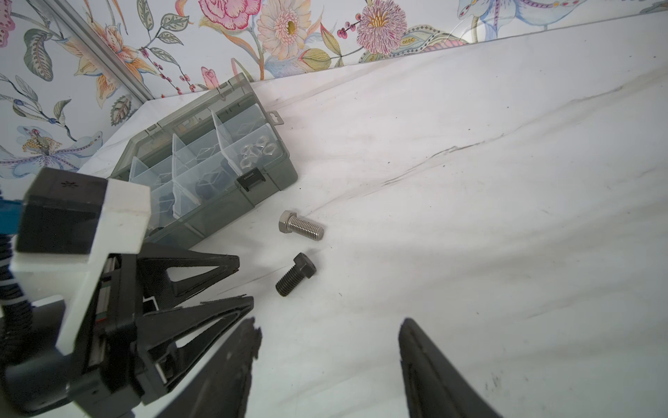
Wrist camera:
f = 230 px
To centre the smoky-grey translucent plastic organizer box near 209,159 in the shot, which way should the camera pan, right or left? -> Left.
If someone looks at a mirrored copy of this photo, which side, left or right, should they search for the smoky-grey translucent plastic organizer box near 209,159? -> Right.
